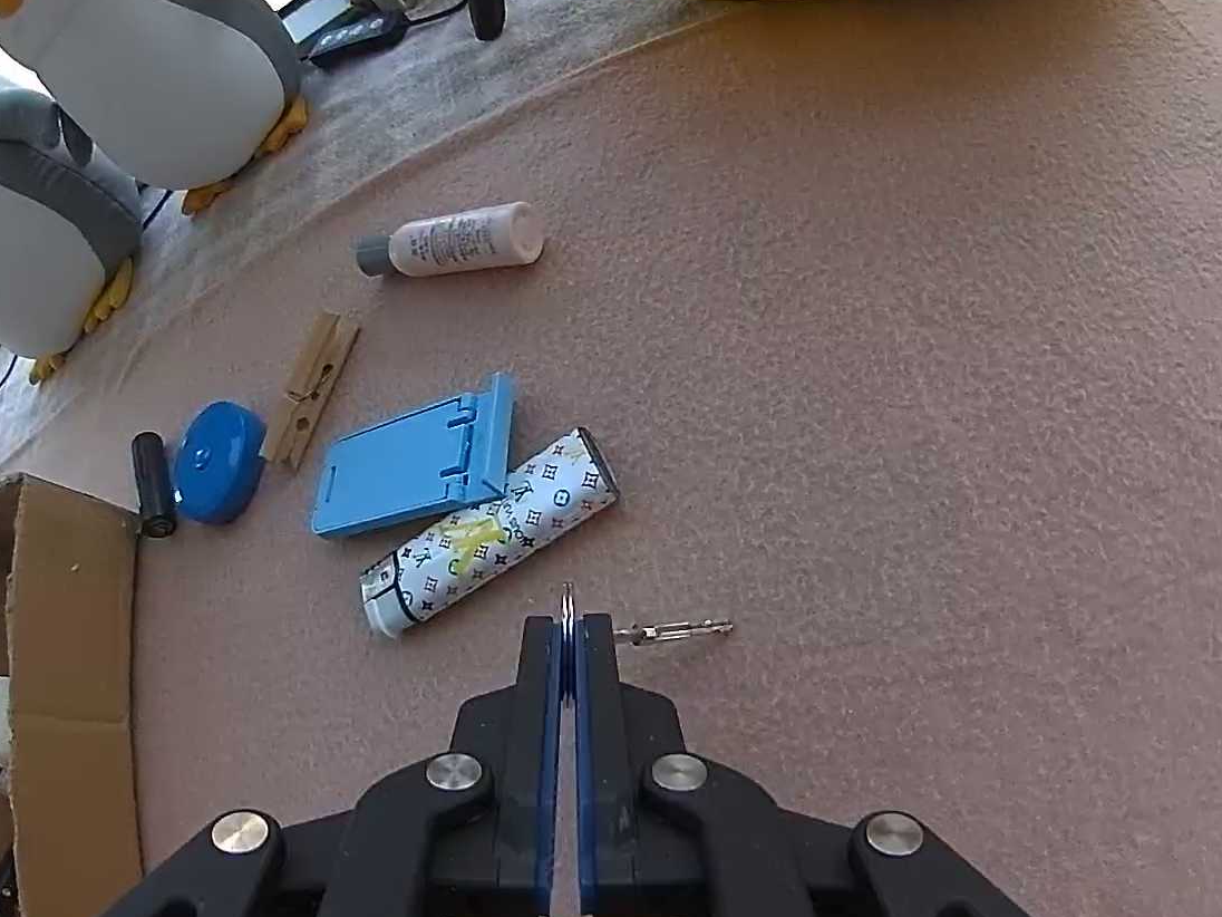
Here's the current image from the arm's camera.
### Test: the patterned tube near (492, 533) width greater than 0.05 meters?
No

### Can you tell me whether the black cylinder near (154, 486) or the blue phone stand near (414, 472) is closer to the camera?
The closer one is the blue phone stand.

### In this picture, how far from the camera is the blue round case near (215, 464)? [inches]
9.6 inches, roughly.

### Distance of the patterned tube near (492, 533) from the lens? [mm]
I'd estimate 181 millimeters.

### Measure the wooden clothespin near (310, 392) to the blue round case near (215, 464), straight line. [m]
Roughly 0.053 meters.

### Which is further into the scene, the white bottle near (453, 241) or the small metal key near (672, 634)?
The white bottle is the more distant one.

